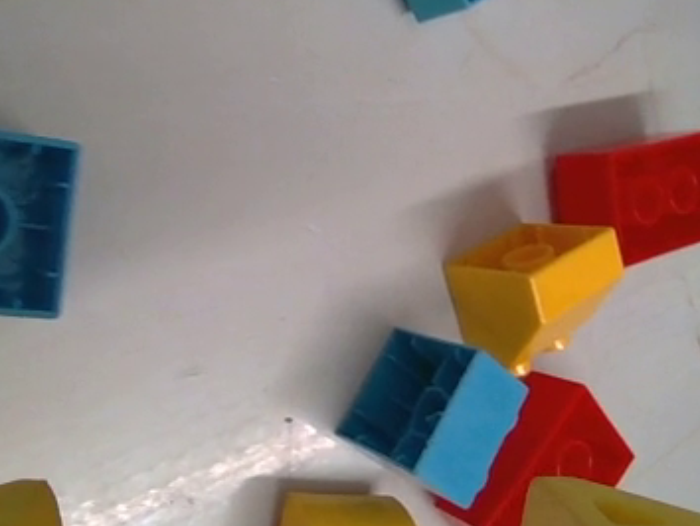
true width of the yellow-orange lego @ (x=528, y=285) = 0.044 metres
